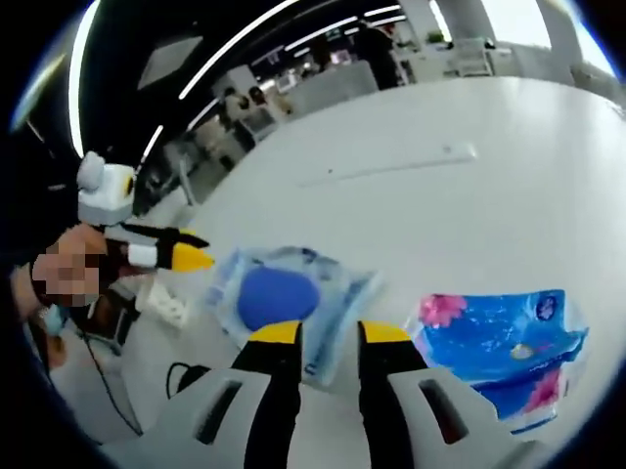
<question>What's nearer the camera in this picture, the spot at pixel 307,236 or the spot at pixel 246,74?</question>
<answer>the spot at pixel 307,236</answer>
<question>Which has more distance from the camera: the spot at pixel 194,120 or the spot at pixel 443,204?</question>
<answer>the spot at pixel 194,120</answer>
<question>Which is closer: the spot at pixel 191,169, the spot at pixel 312,221?</question>
<answer>the spot at pixel 312,221</answer>
<question>Depth of the spot at pixel 470,169 from the viewer?</question>
<answer>206 mm</answer>
<question>Q: distance between the spot at pixel 307,236 and the spot at pixel 246,74?</question>
<answer>3924 mm</answer>
